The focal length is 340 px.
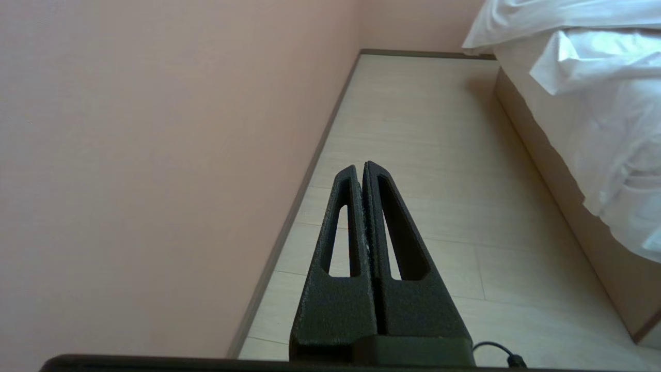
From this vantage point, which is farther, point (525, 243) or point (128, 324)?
point (525, 243)

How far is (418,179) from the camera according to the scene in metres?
1.231

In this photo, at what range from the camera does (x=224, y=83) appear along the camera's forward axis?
0.555 meters

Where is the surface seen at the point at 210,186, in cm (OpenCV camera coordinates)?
(-19.9, -1.1, 55.4)

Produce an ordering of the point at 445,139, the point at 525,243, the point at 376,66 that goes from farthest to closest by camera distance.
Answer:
1. the point at 376,66
2. the point at 445,139
3. the point at 525,243

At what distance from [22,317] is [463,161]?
1.326m

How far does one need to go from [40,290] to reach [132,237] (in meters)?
0.108

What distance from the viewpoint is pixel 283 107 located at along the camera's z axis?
871 millimetres

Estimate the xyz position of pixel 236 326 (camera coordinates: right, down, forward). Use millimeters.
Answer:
(-206, 287, 726)

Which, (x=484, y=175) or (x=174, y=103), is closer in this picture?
(x=174, y=103)

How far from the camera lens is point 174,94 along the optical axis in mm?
434

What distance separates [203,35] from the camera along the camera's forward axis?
1.574 ft

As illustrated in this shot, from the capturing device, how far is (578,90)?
0.699m

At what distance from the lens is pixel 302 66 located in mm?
1015

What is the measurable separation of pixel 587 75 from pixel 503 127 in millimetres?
922

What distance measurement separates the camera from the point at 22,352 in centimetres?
27.8

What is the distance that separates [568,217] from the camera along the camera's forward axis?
102.4cm

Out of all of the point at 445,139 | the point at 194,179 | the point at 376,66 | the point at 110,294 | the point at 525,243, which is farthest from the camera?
the point at 376,66

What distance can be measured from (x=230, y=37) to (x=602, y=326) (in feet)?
3.287

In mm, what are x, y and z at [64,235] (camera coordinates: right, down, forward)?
(-241, 38, 301)

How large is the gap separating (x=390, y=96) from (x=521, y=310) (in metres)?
1.308

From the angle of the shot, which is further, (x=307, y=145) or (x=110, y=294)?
(x=307, y=145)

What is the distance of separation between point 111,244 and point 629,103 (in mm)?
807
